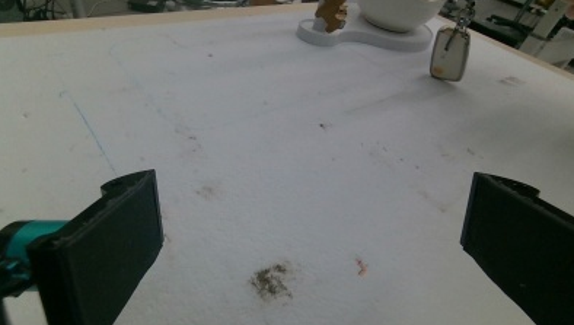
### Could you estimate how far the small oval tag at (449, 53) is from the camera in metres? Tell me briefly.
Around 0.383 m.

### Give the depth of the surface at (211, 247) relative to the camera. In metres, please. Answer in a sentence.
It's 0.178 m away.

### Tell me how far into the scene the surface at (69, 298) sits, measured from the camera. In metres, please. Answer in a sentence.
It's about 0.054 m away.

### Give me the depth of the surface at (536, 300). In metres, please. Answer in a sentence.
It's about 0.072 m away.

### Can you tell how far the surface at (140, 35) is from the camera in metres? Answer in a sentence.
I'd say 0.348 m.

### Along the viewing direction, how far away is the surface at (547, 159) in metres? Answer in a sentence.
It's roughly 0.319 m from the lens.

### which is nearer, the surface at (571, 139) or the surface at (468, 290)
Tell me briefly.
Should be the surface at (468, 290).

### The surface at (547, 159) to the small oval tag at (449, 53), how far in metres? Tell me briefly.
0.157 m or so.

